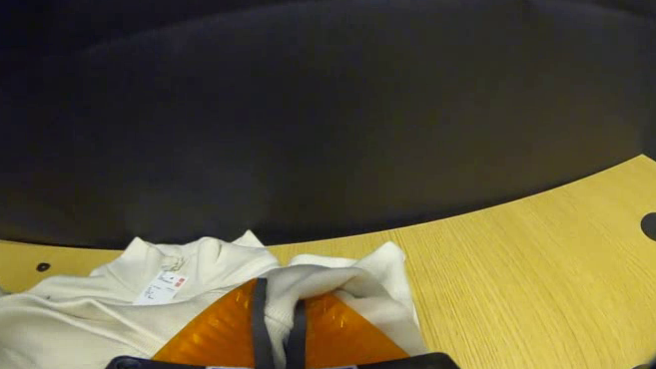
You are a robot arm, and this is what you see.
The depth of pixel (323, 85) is 199mm.
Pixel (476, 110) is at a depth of 230mm.
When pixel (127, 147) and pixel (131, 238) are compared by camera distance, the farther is pixel (131, 238).
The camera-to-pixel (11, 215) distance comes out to 294mm.
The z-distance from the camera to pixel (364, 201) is 303mm.
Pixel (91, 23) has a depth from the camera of 135mm.
